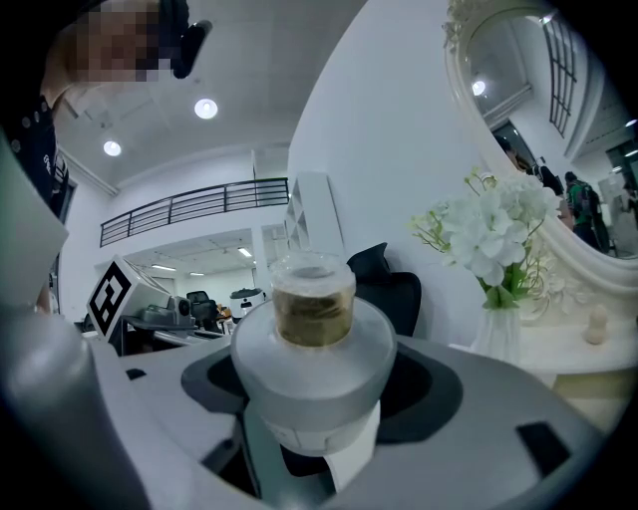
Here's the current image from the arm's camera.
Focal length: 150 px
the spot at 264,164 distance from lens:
368.4 centimetres.
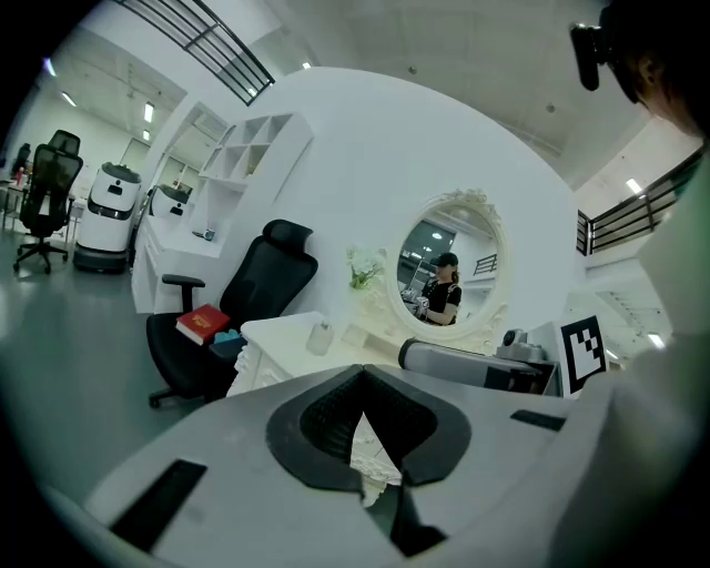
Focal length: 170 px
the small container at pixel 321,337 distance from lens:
45.1 centimetres.
